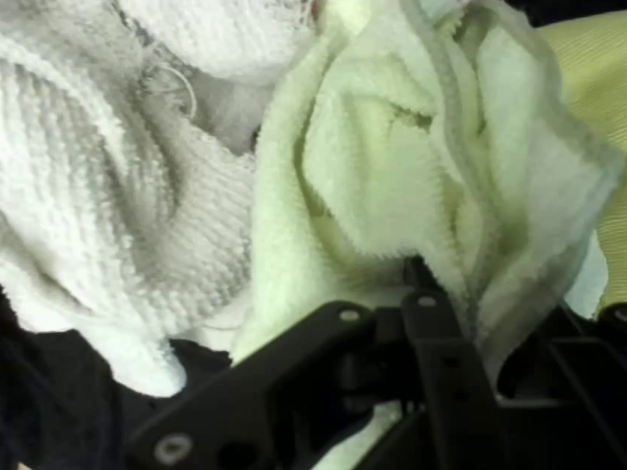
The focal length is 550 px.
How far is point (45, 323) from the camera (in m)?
0.201
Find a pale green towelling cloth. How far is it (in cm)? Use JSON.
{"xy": [429, 158], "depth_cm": 14.5}
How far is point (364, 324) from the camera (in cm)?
11.8
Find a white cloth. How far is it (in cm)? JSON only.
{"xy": [90, 190], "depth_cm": 17.0}
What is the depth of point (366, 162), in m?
0.153
